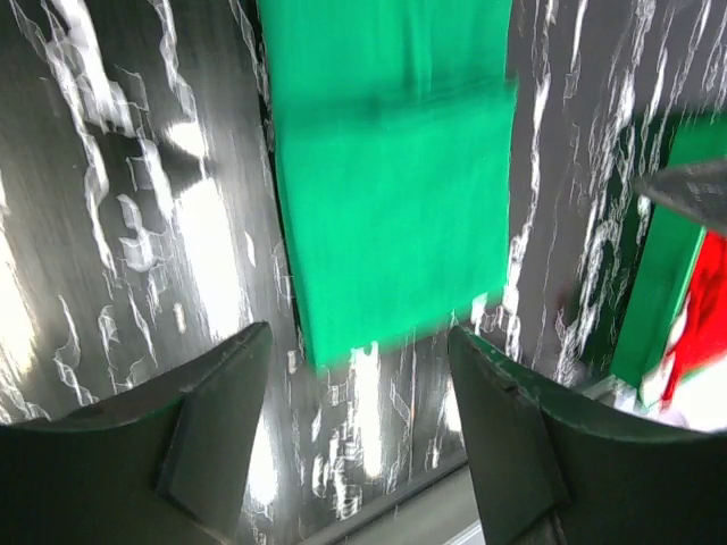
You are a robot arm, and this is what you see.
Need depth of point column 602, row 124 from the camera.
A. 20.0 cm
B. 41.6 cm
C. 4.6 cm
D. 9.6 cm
B
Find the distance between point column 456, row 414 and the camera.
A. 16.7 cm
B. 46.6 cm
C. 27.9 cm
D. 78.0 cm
B
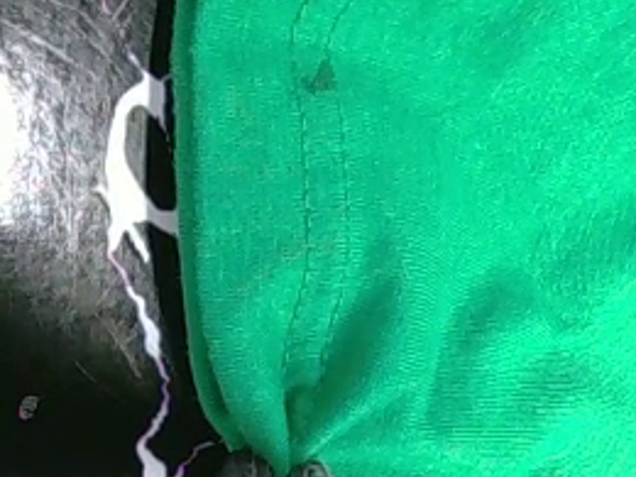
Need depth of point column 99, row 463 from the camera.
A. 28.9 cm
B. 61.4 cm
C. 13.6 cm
C
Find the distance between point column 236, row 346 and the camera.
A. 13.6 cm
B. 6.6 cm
A
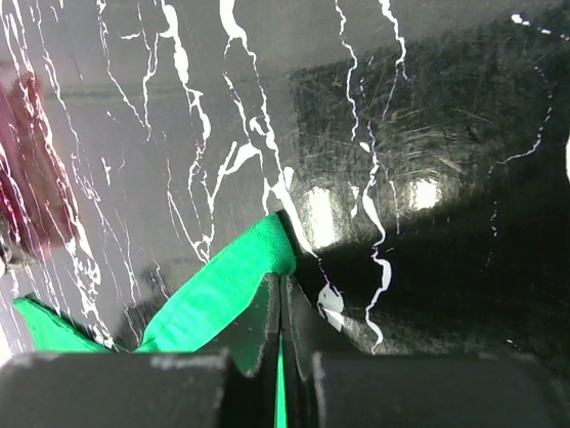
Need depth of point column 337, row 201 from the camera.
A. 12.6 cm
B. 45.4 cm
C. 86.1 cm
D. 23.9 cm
A
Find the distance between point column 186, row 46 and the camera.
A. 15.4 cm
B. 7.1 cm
A
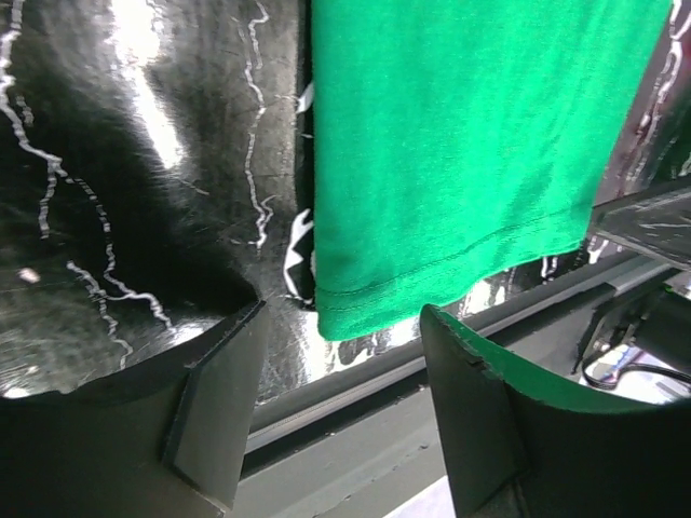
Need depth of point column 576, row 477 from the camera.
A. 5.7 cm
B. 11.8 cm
A
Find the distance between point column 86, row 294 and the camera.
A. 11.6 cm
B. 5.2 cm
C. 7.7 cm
A
